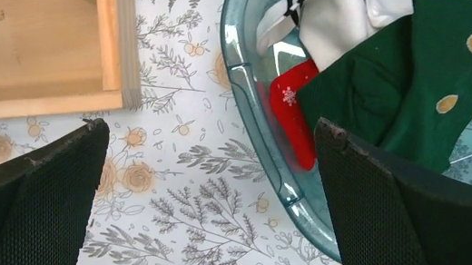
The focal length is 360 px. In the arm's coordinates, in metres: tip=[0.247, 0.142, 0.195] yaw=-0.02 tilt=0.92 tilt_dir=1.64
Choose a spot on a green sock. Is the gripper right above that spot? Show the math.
Green sock: at (406, 91)
Spot straight below the gripper: (237, 110)
Offset right in the picture ≈ 0.120 m
Offset up in the picture ≈ 0.015 m
Picture right, in the arm's axes = (cos(yaw), sin(yaw)) = (cos(-0.02), sin(-0.02)) = (1.000, -0.020)
Picture up, in the arm's axes = (-sin(yaw), cos(yaw)) = (0.020, 1.000)
Move = offset right · picture right + offset up · picture up = 0.120 · (1.000, -0.020) + 0.015 · (0.020, 1.000) = (0.120, 0.013) m
Target = tip + move = (0.247, 0.142) + (0.120, 0.013) = (0.367, 0.155) m
Distance to move = √(0.120² + 0.013²) = 0.121 m
Lined up (within 0.02 m)? 0.121 ≥ 0.02, so no
